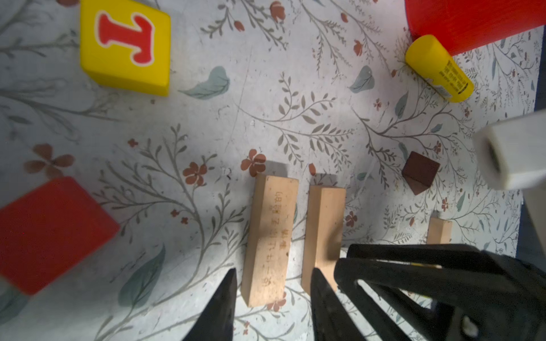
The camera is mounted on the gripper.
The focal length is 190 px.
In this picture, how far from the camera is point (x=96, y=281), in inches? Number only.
3.6
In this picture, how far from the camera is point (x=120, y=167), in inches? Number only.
3.7
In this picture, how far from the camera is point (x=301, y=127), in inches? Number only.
5.5
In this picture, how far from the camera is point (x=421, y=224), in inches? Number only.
9.1
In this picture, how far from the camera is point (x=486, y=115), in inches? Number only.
12.0
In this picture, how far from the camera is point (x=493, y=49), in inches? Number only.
11.7
